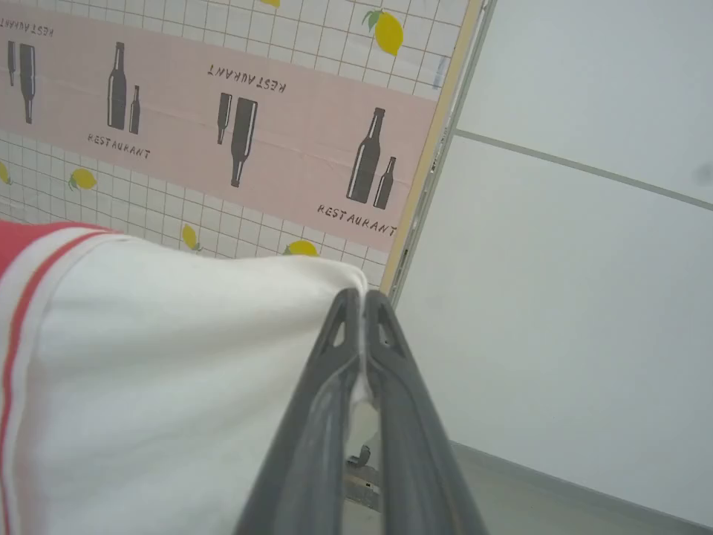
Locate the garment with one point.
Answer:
(171, 372)

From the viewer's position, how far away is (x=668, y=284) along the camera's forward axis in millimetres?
850

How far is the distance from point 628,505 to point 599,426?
0.283 meters

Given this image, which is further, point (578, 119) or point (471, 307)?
point (471, 307)

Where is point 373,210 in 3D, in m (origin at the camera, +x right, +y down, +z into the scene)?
(0.037, -0.117, 0.756)

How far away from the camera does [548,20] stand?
76.3 centimetres

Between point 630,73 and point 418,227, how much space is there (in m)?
0.546

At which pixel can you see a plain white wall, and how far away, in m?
[617,259], 0.860 m

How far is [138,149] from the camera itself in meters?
0.821

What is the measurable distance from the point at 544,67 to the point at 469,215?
0.351 metres

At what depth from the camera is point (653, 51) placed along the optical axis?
29.19 inches

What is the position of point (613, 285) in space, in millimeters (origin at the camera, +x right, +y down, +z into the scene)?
(615, 43, 875)

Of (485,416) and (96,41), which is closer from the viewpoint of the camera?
(96,41)

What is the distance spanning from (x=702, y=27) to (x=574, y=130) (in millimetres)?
301

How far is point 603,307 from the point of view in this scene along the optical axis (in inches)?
35.12

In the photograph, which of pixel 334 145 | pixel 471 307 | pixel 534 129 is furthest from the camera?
pixel 471 307

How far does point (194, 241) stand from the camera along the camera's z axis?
0.858m

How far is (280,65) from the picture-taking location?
711 mm

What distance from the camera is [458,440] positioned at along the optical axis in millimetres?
1068
